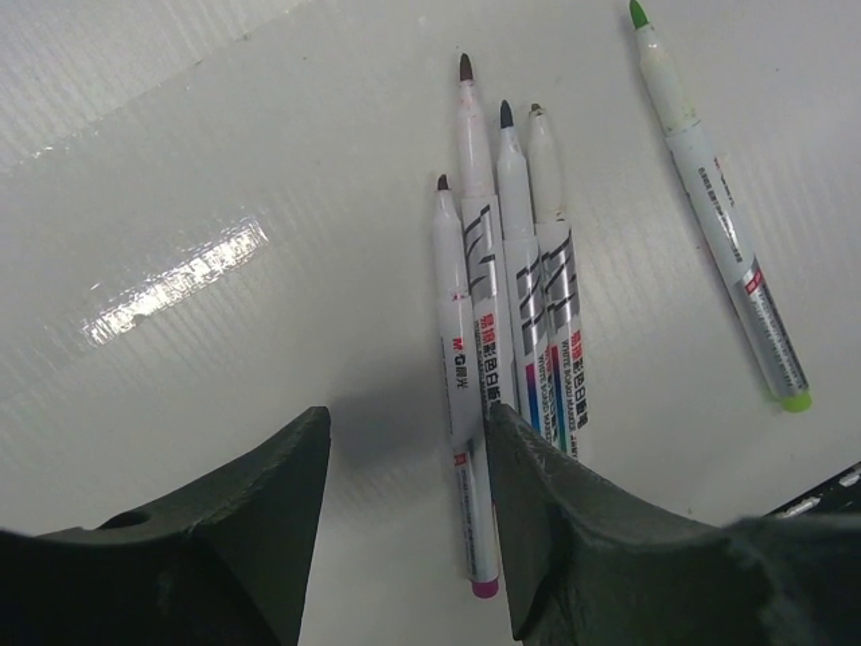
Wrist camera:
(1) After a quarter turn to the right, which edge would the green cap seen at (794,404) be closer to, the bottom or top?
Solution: bottom
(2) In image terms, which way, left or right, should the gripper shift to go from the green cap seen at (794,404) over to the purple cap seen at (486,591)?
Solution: left
